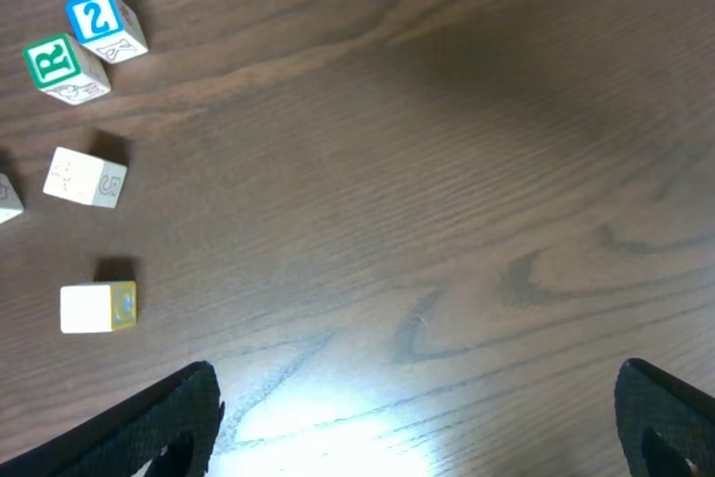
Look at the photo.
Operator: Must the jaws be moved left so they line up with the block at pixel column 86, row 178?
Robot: Yep
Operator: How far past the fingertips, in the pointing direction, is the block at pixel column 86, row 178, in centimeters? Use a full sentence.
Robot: The remaining forward travel before the fingers are even with the block at pixel column 86, row 178 is 19.0 centimeters.
